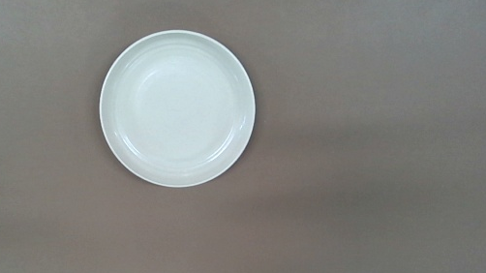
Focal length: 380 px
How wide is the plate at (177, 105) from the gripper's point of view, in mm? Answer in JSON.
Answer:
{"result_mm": 198}
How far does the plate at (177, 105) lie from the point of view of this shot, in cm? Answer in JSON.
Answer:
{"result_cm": 49.5}
